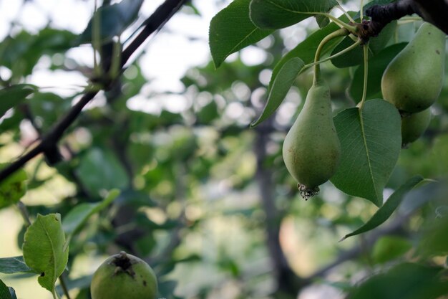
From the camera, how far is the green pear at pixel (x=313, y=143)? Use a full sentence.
In camera coordinates, the green pear at pixel (x=313, y=143) has a depth of 53.8 centimetres.
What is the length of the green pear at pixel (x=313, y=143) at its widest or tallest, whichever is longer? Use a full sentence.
The longest measurement of the green pear at pixel (x=313, y=143) is around 7.4 centimetres.
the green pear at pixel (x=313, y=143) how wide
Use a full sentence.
The physical width of the green pear at pixel (x=313, y=143) comes out to 3.4 centimetres.
